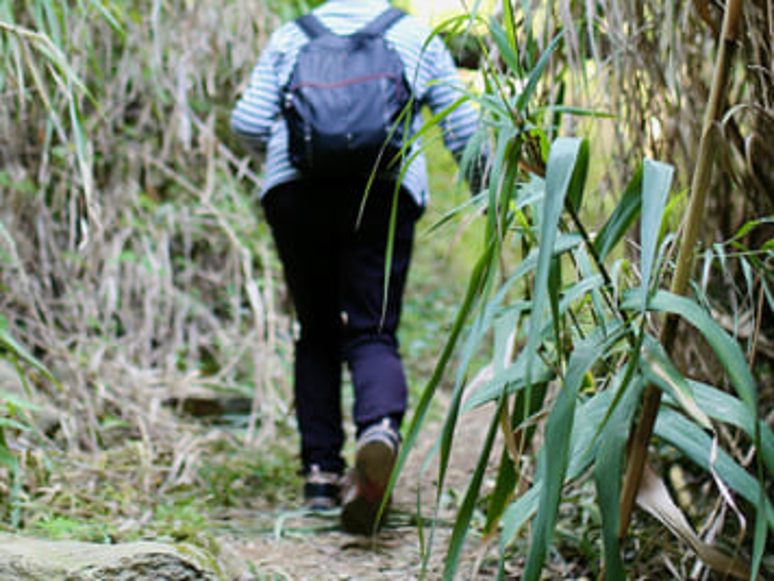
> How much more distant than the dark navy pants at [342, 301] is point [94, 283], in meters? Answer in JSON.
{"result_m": 0.76}
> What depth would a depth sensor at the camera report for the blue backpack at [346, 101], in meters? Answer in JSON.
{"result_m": 4.56}
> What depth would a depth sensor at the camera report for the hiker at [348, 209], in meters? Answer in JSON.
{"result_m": 4.71}
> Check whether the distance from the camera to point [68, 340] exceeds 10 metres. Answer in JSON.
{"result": false}
